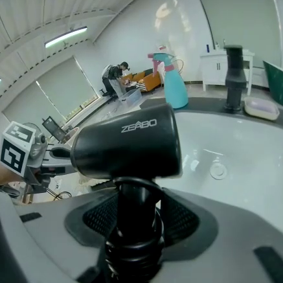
Q: Estimate depth: the surface at 74,100. A rough figure will do. Answer in a sentence.
A: From where the picture was taken, the surface at 74,100 is about 335 centimeters away.
Q: What's the depth of the surface at 180,92 in this frame? A rough figure will do. Answer in a sentence.
A: From where the picture was taken, the surface at 180,92 is about 29 centimeters away.
Q: Please tell me the depth of the surface at 87,112 as seen from the camera. A rough figure will do. Tell me briefly.
A: The scene depth at the surface at 87,112 is 374 centimeters.
Q: How far off is the surface at 192,95 from whoever took this picture? A rough figure will do. Answer in a sentence.
A: Judging by eye, the surface at 192,95 is 180 centimeters from the camera.
Q: closer to camera: the surface at 135,64 or the surface at 169,74? Answer in a sentence.
A: In the depth comparison of the surface at 135,64 and the surface at 169,74, the closer one is the surface at 169,74.
Q: Could you tell me how far apart the surface at 135,64 and the surface at 192,95 really are? A rough figure will do. Answer in a sentence.
A: The direct distance between the surface at 135,64 and the surface at 192,95 works out to 234 centimeters.
Q: How far is the surface at 195,90 from me, looking through this camera? A rough figure will do. Answer in a sentence.
A: The range from the camera to the surface at 195,90 is 193 centimeters.
Q: How distant is the surface at 74,100 from the surface at 87,112? A rough figure will do. Answer in a sentence.
A: The 3D distance between the surface at 87,112 and the surface at 74,100 comes to 72 centimeters.
